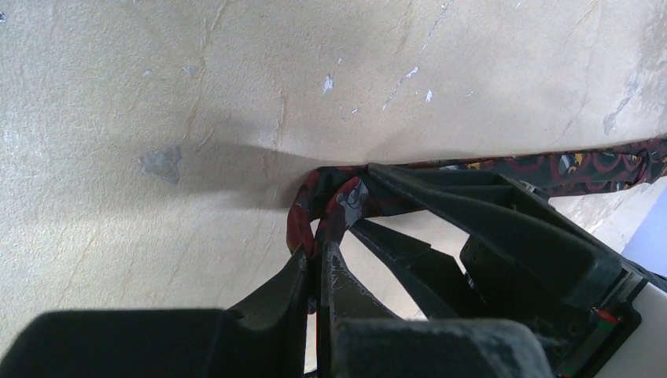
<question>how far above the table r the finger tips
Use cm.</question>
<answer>4.8</answer>
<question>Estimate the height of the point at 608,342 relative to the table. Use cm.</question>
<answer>13.3</answer>
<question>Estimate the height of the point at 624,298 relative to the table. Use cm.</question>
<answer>12.9</answer>
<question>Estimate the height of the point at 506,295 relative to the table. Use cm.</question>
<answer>9.2</answer>
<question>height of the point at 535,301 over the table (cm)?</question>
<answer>10.5</answer>
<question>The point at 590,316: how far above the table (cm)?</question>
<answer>12.6</answer>
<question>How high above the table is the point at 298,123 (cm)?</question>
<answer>0.0</answer>
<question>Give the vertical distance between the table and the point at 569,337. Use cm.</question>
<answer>12.4</answer>
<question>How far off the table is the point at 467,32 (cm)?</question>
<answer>0.0</answer>
